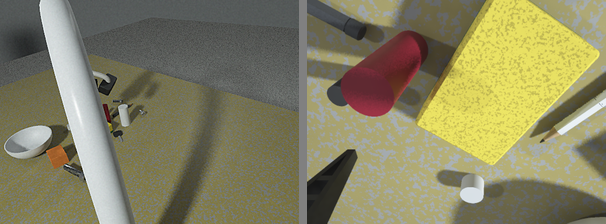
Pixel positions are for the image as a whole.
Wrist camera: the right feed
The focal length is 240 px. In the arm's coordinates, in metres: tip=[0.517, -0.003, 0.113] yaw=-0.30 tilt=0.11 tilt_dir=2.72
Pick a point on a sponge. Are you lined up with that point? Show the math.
Sponge: at (503, 77)
Going straight down, the gripper lands at: (490, 91)
Offset right in the picture ~ 0.007 m
Offset up in the picture ~ 0.008 m
Picture right, in the arm's axes = (cos(yaw), sin(yaw)) = (cos(-0.30), sin(-0.30)) = (0.955, -0.296)
Picture up, in the arm's axes = (-sin(yaw), cos(yaw)) = (0.296, 0.955)
Move = offset right * picture right + offset up * picture up = 0.007 * (0.955, -0.296) + 0.008 * (0.296, 0.955) = (0.009, 0.006) m
Target = tip + move = (0.517, -0.003) + (0.009, 0.006) = (0.526, 0.003) m
Length of the move = sqrt(0.009**2 + 0.006**2) = 0.011 m
Lined up (within 0.02 m)? 0.011 < 0.02, so yes
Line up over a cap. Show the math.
Cap: at (472, 188)
Going straight down, the gripper lands at: (490, 91)
Offset right in the picture ~ -0.009 m
Offset up in the picture ~ -0.096 m
Picture right, in the arm's axes = (cos(yaw), sin(yaw)) = (cos(-0.30), sin(-0.30)) = (0.955, -0.296)
Picture up, in the arm's axes = (-sin(yaw), cos(yaw)) = (0.296, 0.955)
Move = offset right * picture right + offset up * picture up = -0.009 * (0.955, -0.296) + (-0.096) * (0.296, 0.955) = (-0.037, -0.089) m
Target = tip + move = (0.517, -0.003) + (-0.037, -0.089) = (0.480, -0.092) m
Length of the move = sqrt((-0.037)**2 + (-0.089)**2) = 0.096 m
Lined up already (within 0.02 m)? 0.096 >= 0.02, so no
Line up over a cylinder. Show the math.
Cylinder: at (384, 74)
Going straight down, the gripper lands at: (490, 91)
Offset right in the picture ~ -0.044 m
Offset up in the picture ~ 0.022 m
Picture right, in the arm's axes = (cos(yaw), sin(yaw)) = (cos(-0.30), sin(-0.30)) = (0.955, -0.296)
Picture up, in the arm's axes = (-sin(yaw), cos(yaw)) = (0.296, 0.955)
Move = offset right * picture right + offset up * picture up = -0.044 * (0.955, -0.296) + 0.022 * (0.296, 0.955) = (-0.036, 0.034) m
Target = tip + move = (0.517, -0.003) + (-0.036, 0.034) = (0.481, 0.031) m
Length of the move = sqrt((-0.036)**2 + 0.034**2) = 0.050 m
Lined up already (within 0.02 m)? 0.050 >= 0.02, so no
